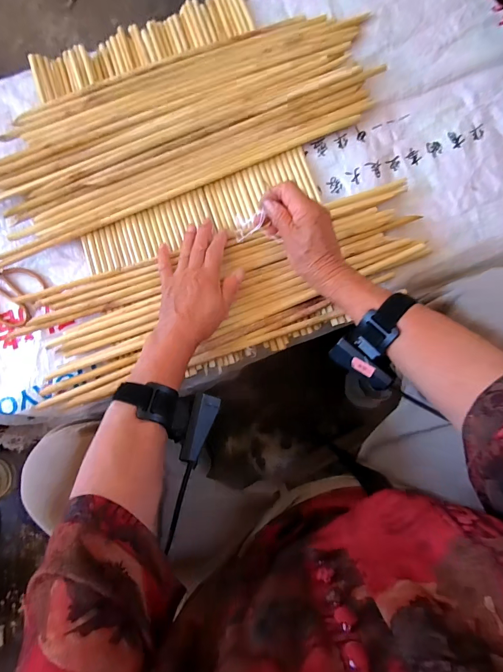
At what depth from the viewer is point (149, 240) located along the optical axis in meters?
0.445

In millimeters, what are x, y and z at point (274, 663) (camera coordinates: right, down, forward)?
(11, 173, 180)

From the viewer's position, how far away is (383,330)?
321 mm

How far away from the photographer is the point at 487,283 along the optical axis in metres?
0.341

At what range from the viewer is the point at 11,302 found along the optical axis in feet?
1.448

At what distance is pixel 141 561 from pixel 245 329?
0.844ft

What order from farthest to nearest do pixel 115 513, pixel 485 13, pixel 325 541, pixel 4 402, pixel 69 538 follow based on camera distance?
pixel 485 13 > pixel 4 402 > pixel 325 541 > pixel 115 513 > pixel 69 538

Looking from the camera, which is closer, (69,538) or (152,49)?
(69,538)

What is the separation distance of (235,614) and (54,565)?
11.9 centimetres

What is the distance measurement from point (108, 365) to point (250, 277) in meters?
0.216

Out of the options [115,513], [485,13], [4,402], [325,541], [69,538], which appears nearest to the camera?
[69,538]

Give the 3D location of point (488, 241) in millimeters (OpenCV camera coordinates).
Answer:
(303, -122, 448)

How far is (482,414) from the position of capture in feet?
0.868

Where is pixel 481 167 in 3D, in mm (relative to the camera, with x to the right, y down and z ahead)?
(299, -220, 454)

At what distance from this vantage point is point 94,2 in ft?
2.579

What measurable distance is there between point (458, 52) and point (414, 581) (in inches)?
24.27

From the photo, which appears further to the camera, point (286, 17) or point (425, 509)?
point (286, 17)

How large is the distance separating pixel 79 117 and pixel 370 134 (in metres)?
0.387

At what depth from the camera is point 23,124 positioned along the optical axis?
435 millimetres

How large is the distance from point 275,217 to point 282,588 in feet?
1.095

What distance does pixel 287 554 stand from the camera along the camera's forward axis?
26.8 centimetres

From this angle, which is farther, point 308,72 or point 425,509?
point 308,72

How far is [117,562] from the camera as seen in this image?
235 millimetres
